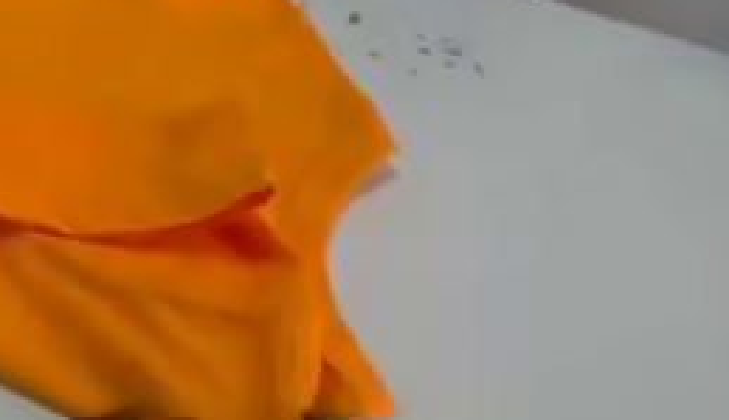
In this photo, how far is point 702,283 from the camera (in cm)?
40.3

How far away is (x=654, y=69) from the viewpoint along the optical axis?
613 millimetres

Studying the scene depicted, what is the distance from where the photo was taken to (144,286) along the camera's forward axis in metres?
0.27

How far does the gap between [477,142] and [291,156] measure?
111 mm

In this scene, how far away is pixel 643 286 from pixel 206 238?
179 mm

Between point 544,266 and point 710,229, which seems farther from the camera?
point 710,229

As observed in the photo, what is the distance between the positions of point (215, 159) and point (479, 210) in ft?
0.38

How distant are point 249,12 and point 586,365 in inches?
9.29

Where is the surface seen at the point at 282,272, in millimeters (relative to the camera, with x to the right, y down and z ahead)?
(-27, 20, 295)

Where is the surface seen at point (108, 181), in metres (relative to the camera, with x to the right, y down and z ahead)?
(-0.086, -0.010, 0.300)

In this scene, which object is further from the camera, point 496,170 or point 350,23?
point 350,23

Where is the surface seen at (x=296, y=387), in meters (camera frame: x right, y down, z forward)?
(-0.020, 0.049, 0.256)

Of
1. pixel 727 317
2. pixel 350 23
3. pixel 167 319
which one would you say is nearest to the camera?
pixel 167 319

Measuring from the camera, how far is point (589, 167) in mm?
457

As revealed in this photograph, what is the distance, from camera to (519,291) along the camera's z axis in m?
0.35

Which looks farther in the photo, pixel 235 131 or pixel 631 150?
pixel 631 150

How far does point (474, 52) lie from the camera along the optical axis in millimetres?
531

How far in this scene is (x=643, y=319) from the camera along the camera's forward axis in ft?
1.19

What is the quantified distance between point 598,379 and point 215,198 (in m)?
0.14

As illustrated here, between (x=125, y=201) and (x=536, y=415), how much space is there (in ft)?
0.47

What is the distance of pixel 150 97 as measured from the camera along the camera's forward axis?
0.36 meters

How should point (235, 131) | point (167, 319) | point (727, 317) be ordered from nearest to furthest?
point (167, 319) < point (235, 131) < point (727, 317)

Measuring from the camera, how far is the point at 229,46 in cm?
42.0
